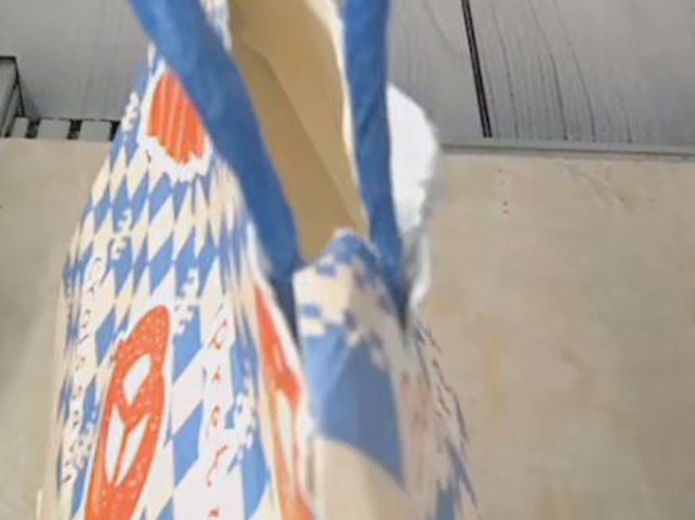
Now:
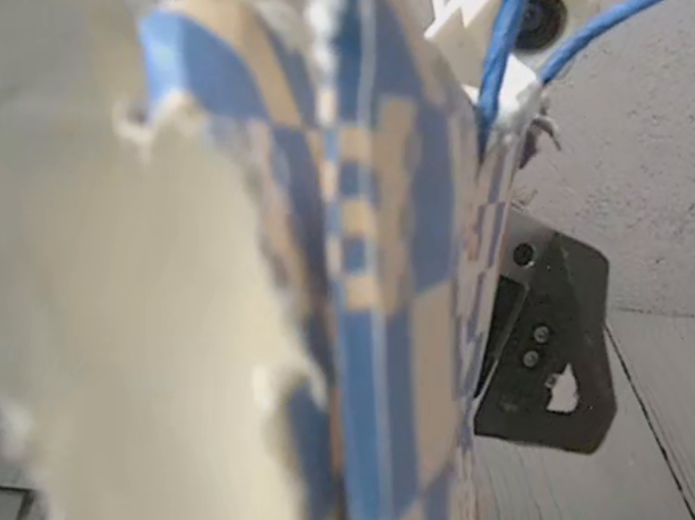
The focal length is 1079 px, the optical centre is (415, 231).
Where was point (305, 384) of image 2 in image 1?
moved
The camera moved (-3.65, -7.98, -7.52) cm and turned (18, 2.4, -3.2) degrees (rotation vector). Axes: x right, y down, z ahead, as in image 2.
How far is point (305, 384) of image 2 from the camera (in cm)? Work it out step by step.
In image 1: it moved, so can't triangulate
Depth ~ 7.1 cm
